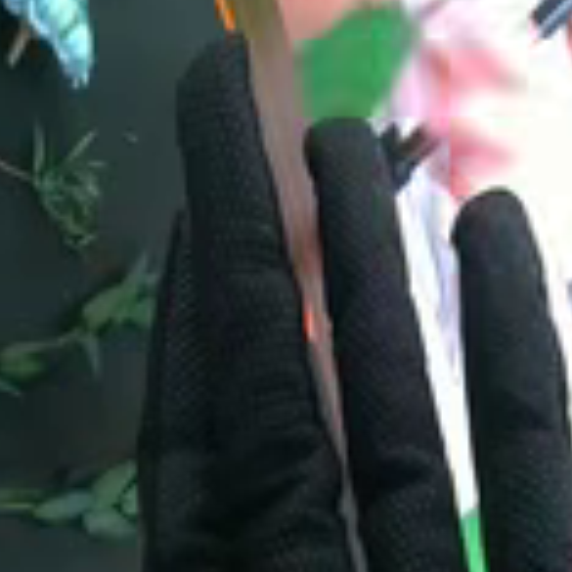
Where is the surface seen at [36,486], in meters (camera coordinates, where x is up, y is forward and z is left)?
(-0.037, 0.193, 0.080)

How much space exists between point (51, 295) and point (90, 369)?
2.0 cm

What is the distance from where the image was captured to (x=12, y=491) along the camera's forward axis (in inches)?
7.34

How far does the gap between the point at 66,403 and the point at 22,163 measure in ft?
0.182

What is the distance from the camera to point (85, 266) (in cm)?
24.0

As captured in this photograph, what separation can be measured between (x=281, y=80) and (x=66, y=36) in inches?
11.40

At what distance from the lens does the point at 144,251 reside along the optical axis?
273mm

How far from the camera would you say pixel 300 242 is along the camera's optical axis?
0.443 m

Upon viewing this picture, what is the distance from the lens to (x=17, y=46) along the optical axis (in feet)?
0.786

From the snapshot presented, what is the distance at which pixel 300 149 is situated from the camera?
501 mm

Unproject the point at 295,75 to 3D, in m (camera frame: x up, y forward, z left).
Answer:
(0.112, 0.538, -0.012)

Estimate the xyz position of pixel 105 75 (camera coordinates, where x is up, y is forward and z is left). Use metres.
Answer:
(0.056, 0.285, 0.084)

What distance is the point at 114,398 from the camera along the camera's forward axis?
232 millimetres

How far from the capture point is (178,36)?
14.12 inches

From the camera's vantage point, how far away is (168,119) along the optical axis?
0.323 metres
